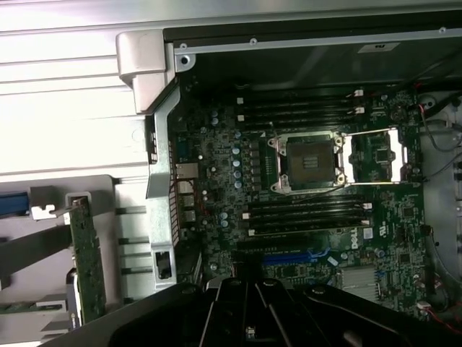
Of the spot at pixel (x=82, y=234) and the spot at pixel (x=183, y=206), the spot at pixel (x=183, y=206) is lower.
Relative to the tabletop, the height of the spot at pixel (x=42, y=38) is 0 millimetres.
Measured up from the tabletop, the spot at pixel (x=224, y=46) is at 169 millimetres.
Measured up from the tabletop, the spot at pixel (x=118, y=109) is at 0 millimetres.
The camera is 370 millimetres above the tabletop.
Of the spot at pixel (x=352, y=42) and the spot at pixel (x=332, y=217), the spot at pixel (x=332, y=217) is lower.
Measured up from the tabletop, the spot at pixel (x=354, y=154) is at 20 millimetres.
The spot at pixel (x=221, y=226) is 17 millimetres above the tabletop.
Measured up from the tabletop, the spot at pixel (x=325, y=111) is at 20 millimetres.
